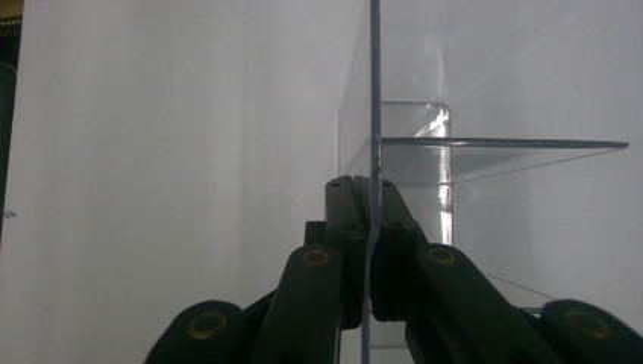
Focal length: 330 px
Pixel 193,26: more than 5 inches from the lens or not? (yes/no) Yes
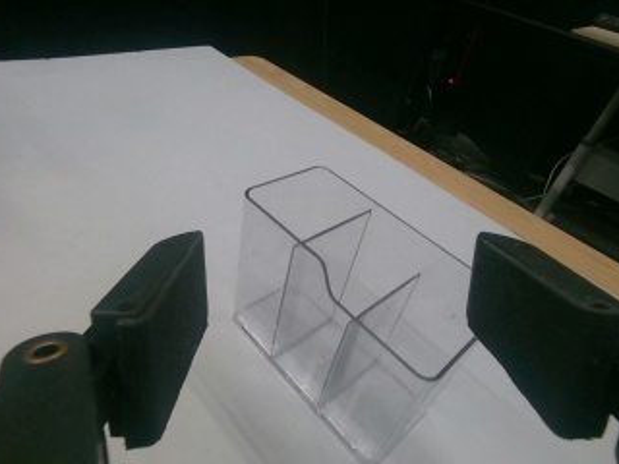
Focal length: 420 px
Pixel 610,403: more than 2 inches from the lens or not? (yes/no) Yes
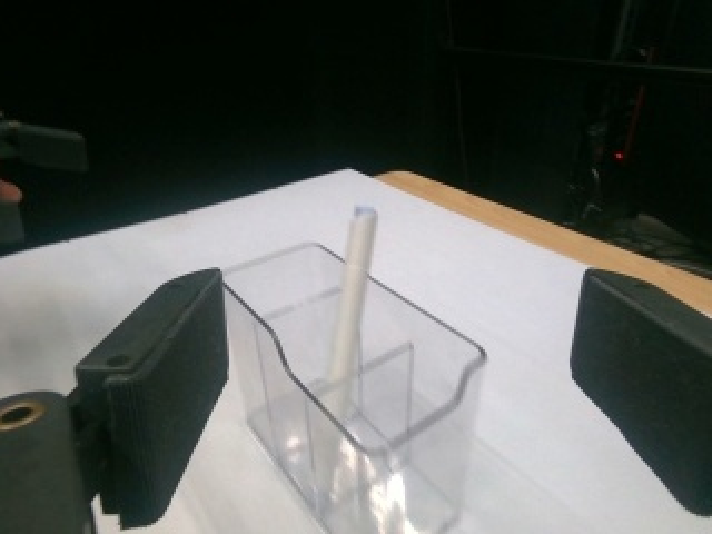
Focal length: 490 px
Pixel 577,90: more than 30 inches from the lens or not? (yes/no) Yes
